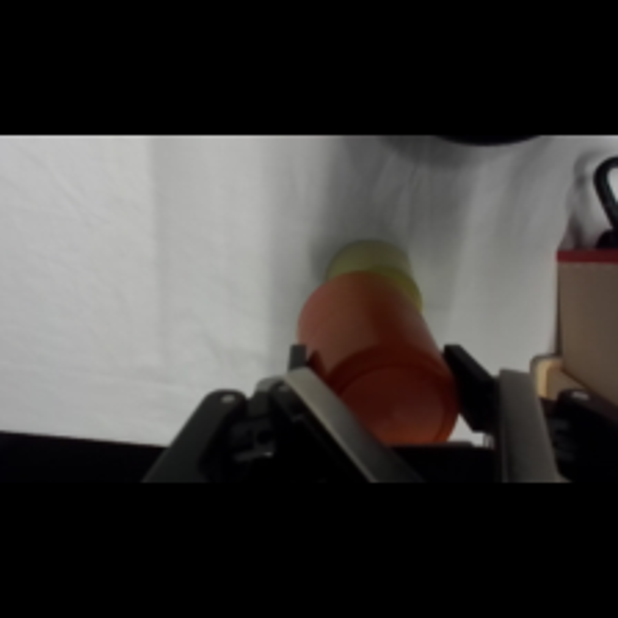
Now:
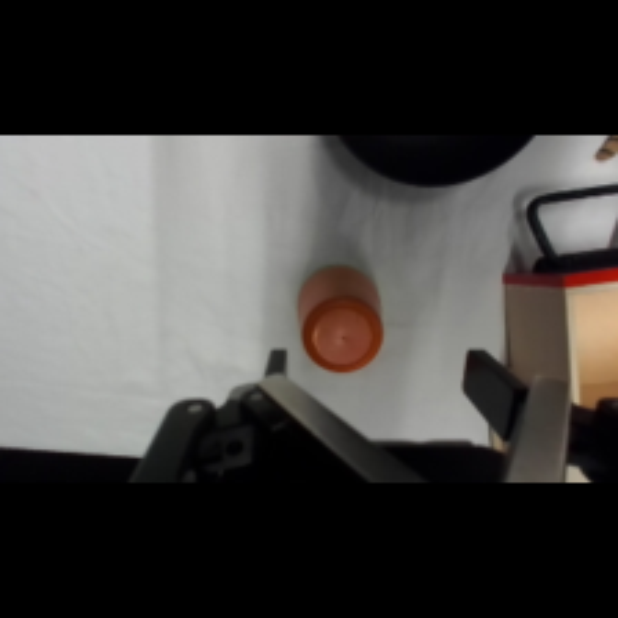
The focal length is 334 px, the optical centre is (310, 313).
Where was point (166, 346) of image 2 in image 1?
[179, 328]
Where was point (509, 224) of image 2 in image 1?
[567, 193]
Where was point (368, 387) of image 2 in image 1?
hidden
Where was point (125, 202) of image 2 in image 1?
[133, 169]
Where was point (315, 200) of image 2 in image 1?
[345, 165]
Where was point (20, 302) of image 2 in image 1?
[24, 279]
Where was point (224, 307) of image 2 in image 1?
[242, 287]
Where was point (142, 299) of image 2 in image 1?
[152, 277]
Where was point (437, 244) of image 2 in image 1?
[482, 216]
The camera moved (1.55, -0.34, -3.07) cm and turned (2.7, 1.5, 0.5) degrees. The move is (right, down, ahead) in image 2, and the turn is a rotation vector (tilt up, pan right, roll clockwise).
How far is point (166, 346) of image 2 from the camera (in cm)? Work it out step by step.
Match in image 1: (179, 328)
Lens distortion: small
Without the rotation = (179, 328) rotated by (-2.7, -1.5, -0.5) degrees = (169, 345)
Shift in x = 169 - 166 = 3 px, too small to triangulate
Depth by eye ≈ 35.5 cm
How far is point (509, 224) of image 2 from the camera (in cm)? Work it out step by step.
Match in image 1: (567, 193)
Lens distortion: small
Without the rotation = (567, 193) rotated by (-2.7, -1.5, -0.5) degrees = (549, 210)
Shift in x = 549 - 509 = 40 px
Pixels from centre = 549 - 310 = 239 px
Depth = (focal length * move right - pixels from centre * move ahead) / shift = (334 * 1.55 - 239 * (-3.07)) / 40 = (517.7 - (-733.73)) / 40 = 1251.43 / 40 = 31.3 cm
